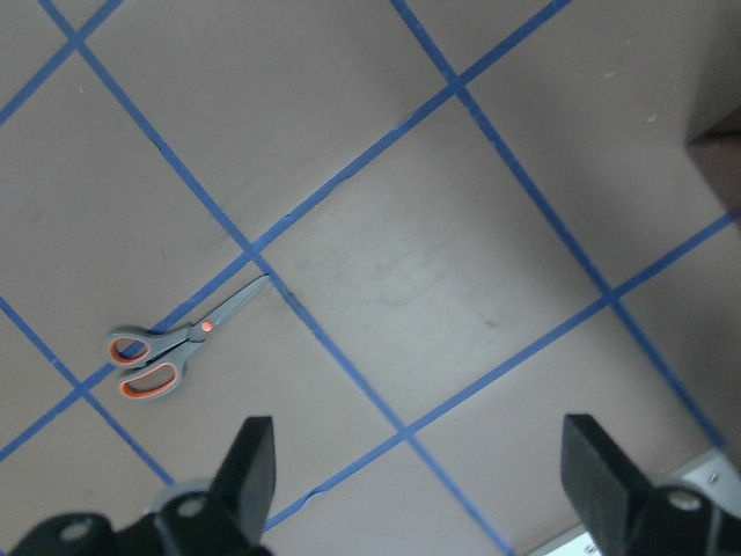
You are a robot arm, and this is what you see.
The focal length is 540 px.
- lateral correction for the scissors: left
- camera depth of the scissors (m): 0.53
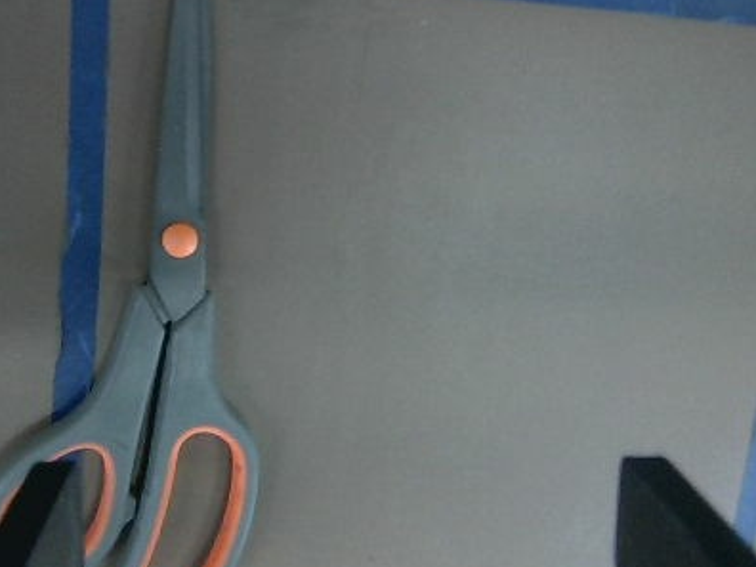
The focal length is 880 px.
- lateral correction for the orange pivot rivet: left
- camera depth of the scissors (m): 0.26
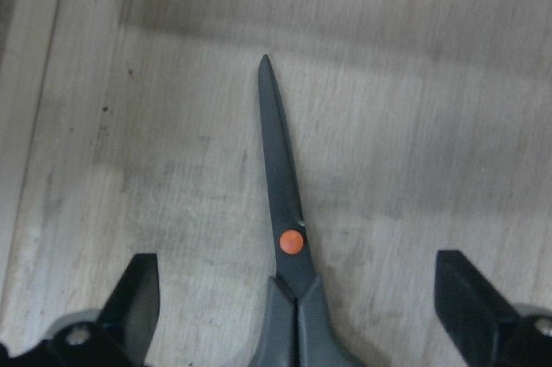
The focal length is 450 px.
- camera depth of the scissors at (299, 338) (m): 0.18
